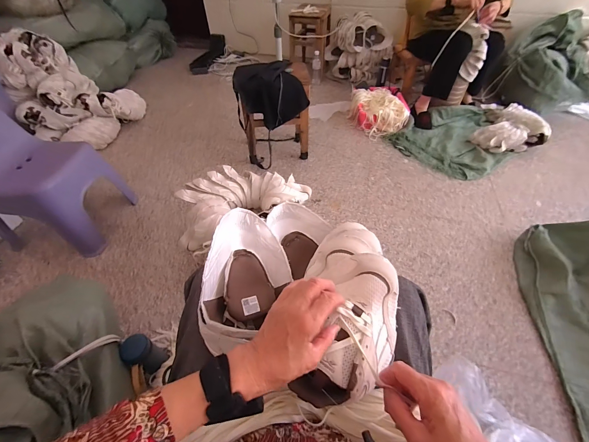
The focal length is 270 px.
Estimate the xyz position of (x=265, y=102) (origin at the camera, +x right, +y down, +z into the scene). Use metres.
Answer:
(-0.126, -0.518, 1.184)

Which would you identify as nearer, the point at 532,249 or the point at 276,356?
the point at 276,356

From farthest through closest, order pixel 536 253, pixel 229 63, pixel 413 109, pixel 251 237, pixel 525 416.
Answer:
1. pixel 229 63
2. pixel 413 109
3. pixel 536 253
4. pixel 525 416
5. pixel 251 237

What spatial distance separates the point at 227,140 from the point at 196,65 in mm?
1016

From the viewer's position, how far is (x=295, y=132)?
61.42 inches

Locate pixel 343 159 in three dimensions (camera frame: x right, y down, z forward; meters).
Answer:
(0.261, -0.331, 1.447)

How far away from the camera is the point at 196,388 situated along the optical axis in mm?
274

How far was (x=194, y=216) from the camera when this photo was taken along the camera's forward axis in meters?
0.92

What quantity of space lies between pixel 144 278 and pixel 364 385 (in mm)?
919

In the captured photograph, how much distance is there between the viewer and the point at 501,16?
1.57m

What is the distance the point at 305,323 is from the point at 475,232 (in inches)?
44.99

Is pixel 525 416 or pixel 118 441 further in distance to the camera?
pixel 525 416

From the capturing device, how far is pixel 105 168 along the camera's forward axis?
1062 millimetres

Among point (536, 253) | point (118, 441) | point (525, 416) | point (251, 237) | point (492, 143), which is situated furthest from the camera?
point (492, 143)

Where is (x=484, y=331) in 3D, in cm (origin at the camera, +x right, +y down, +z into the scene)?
(62.8, 36.4, 89.2)

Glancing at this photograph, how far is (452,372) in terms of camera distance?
762 millimetres

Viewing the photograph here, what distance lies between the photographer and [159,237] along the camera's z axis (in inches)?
43.90

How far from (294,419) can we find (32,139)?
119.9cm

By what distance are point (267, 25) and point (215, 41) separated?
44.0cm

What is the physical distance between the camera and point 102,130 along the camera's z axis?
144.7 centimetres

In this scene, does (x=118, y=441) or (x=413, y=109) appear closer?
(x=118, y=441)

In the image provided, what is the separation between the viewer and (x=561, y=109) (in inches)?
72.39

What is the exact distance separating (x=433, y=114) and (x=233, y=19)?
1.68 meters
